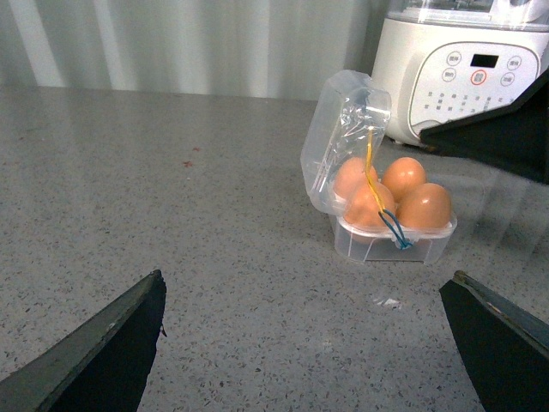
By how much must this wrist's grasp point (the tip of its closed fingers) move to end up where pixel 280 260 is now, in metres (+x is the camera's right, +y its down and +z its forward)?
(-0.004, 0.019, 0.177)

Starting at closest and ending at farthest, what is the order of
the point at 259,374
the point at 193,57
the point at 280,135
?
the point at 259,374 → the point at 280,135 → the point at 193,57

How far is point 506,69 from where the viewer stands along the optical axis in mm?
417

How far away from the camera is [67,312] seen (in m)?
0.225

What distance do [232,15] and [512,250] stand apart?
60.9 centimetres

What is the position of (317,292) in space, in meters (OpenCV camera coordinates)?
(0.032, 0.059, 0.250)

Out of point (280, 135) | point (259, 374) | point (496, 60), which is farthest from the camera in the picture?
point (280, 135)

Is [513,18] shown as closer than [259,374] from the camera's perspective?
No

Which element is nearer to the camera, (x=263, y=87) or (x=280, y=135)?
(x=280, y=135)

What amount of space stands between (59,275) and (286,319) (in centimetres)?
17.2

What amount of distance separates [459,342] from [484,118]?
0.161m

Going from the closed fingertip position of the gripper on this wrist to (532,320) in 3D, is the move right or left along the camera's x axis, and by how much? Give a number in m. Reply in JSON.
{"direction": "right", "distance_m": 0.050}

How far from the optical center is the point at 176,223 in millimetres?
317

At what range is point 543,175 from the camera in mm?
183

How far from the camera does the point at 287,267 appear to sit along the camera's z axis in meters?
0.271

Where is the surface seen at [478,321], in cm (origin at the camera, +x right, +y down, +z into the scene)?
(5.2, 2.8, 8.6)

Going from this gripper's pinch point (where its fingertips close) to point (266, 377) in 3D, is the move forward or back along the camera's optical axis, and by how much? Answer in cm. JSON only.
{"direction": "forward", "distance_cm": 9.1}

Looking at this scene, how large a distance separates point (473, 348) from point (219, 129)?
1.669 ft

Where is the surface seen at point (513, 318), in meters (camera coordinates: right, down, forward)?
(0.055, 0.025, 0.077)

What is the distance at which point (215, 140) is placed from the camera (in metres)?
0.505

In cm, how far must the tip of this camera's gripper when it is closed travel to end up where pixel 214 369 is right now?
12.4

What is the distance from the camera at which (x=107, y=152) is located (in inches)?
17.69

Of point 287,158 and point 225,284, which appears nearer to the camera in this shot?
point 225,284

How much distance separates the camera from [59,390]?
59mm

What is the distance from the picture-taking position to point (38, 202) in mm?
339

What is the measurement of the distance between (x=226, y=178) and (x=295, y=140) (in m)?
0.163

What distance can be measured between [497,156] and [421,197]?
69 mm
